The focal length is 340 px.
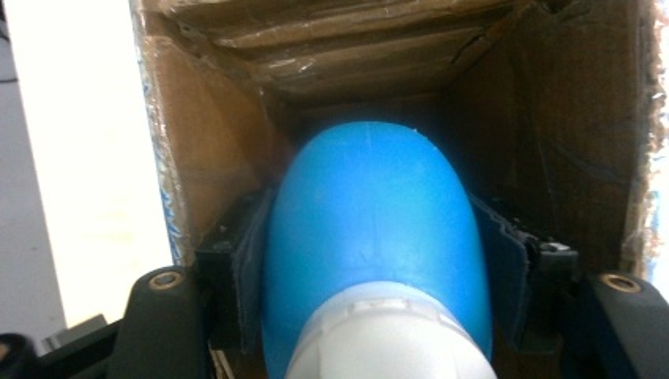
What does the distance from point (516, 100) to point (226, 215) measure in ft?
0.326

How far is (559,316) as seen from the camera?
0.072m

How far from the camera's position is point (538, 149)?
104 mm

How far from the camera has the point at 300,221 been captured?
0.080 m

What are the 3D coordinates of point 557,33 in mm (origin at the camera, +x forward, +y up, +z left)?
(88, 40, -58)

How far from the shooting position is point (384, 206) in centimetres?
7.7

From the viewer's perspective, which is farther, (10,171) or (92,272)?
(10,171)

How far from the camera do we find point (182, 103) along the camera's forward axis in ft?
0.268

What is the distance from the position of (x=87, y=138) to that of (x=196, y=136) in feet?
0.787

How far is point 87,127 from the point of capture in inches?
10.40

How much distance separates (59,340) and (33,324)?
3.307ft

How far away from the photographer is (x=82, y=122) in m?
0.264

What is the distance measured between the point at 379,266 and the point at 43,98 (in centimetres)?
32.1

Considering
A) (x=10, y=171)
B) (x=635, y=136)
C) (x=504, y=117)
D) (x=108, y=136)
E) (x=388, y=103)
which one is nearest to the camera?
(x=635, y=136)

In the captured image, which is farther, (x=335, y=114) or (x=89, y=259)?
(x=89, y=259)

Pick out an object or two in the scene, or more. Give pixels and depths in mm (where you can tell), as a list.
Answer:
- white cap (395, 338)
- blue bottle (371, 206): 77 mm

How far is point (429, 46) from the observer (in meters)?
0.131

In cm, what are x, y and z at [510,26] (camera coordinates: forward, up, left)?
(11.1, 5.3, -5.7)
